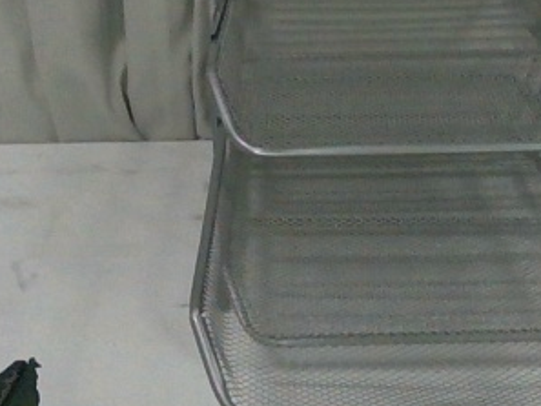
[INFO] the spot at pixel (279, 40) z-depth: 670 mm
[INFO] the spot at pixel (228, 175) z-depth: 492 mm
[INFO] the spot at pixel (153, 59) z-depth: 665 mm
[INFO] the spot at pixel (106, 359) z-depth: 474 mm
